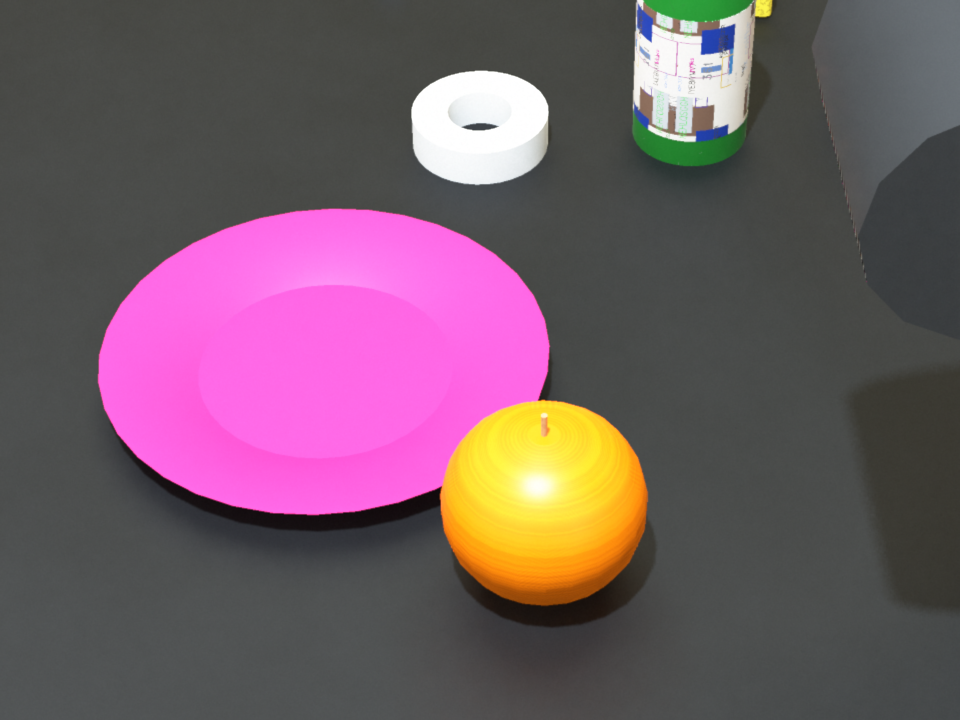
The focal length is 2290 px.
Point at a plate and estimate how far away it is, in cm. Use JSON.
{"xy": [319, 359], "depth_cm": 101.3}
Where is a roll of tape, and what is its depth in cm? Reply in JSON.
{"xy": [480, 148], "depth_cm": 109.9}
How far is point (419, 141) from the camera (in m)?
1.114
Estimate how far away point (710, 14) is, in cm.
105.7
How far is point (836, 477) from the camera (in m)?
0.960
